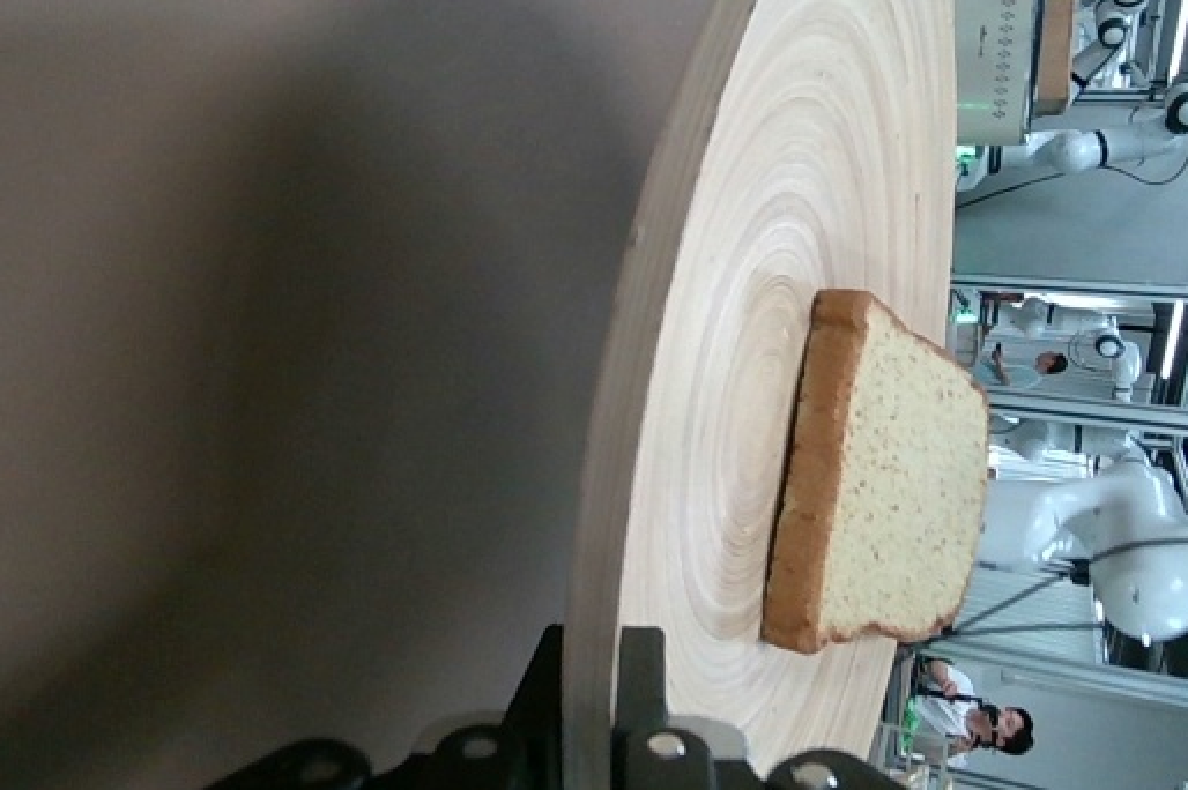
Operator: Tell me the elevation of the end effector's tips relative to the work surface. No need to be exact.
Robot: The drop is 91 millimetres.
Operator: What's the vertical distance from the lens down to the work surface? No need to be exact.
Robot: It's 152 millimetres up.
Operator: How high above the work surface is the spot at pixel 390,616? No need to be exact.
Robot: Its height is 0 millimetres.
